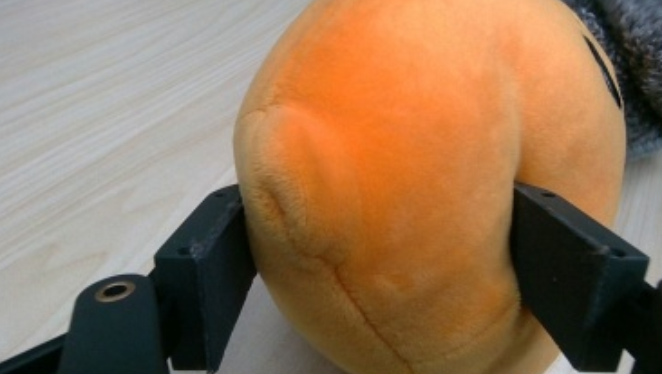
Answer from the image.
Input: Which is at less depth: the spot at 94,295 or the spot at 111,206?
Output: The spot at 94,295.
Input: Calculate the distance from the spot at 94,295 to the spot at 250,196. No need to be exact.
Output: Approx. 3 cm.
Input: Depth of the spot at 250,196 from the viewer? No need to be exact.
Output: Approx. 8 cm.
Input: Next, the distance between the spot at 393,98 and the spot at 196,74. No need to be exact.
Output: Approx. 22 cm.
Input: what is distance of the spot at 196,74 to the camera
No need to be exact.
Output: Approx. 26 cm.
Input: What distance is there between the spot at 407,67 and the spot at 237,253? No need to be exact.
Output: Approx. 5 cm.
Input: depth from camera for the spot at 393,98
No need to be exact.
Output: Approx. 7 cm.
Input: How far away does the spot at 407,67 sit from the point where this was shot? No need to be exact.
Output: Approx. 7 cm.
